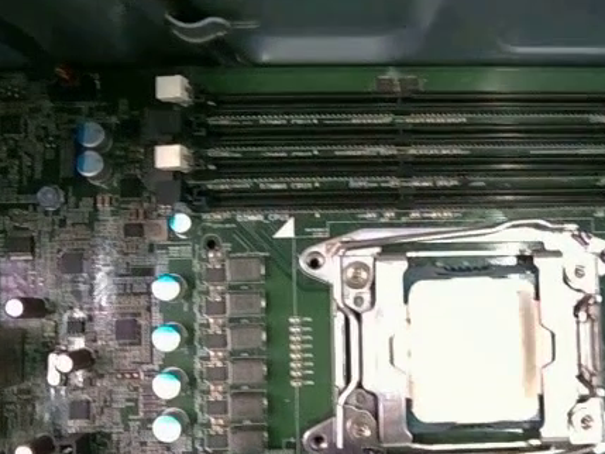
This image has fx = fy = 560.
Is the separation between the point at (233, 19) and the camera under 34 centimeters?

Yes.

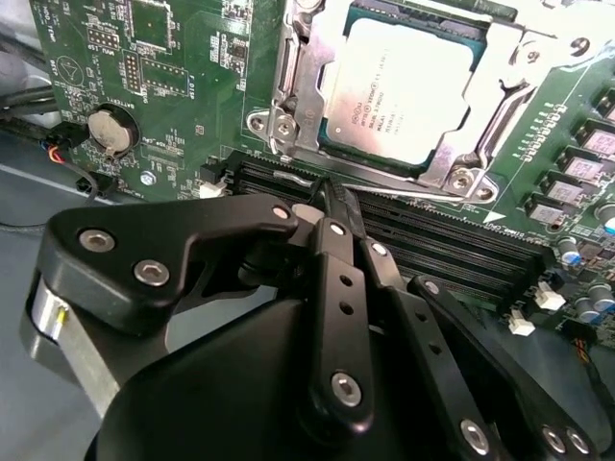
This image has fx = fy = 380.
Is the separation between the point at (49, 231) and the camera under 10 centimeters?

Yes.

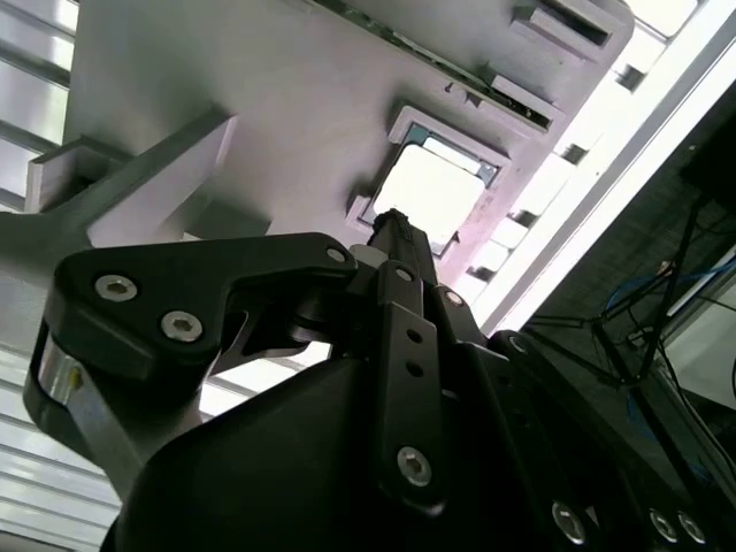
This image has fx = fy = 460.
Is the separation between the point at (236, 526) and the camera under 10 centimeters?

Yes.

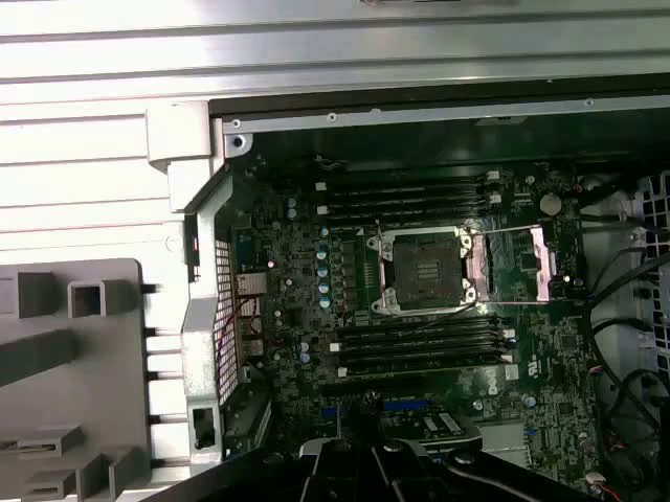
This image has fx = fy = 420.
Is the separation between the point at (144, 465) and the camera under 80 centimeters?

Yes.

